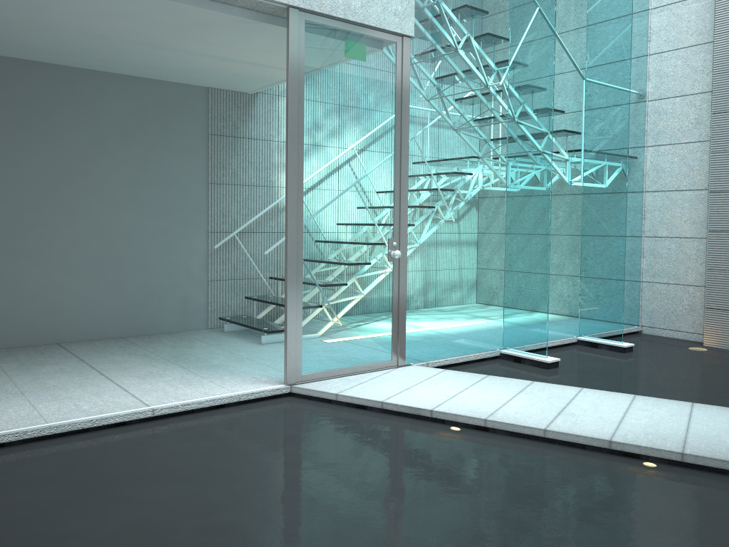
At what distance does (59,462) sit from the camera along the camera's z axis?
97.2 inches

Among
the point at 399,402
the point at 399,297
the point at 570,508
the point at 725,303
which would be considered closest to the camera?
the point at 570,508

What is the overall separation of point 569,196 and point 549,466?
2.94 metres

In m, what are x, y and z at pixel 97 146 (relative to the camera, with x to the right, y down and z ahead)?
(-1.98, -0.78, 4.69)

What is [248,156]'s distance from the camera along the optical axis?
17.8 ft

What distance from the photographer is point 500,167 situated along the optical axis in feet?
14.6

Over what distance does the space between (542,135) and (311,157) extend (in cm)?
170

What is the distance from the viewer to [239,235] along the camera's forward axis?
5416 millimetres

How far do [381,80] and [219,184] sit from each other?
2.05 meters

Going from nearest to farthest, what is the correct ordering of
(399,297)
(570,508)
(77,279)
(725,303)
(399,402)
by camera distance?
(570,508), (399,402), (399,297), (77,279), (725,303)

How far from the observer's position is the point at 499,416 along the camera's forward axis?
9.65 ft

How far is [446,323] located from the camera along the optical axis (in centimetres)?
420

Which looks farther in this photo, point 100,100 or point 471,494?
point 100,100

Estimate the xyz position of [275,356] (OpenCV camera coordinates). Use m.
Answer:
(-0.59, 0.70, 4.22)

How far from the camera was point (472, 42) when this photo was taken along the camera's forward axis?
4238 millimetres

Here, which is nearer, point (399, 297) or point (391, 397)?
point (391, 397)

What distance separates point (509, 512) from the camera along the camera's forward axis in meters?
2.09

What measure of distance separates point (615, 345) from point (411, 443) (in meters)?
2.70

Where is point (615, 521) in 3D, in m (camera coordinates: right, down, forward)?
(0.81, 0.87, 2.03)

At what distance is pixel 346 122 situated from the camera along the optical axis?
364cm

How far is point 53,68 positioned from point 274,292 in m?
2.47

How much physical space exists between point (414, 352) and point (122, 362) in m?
1.84
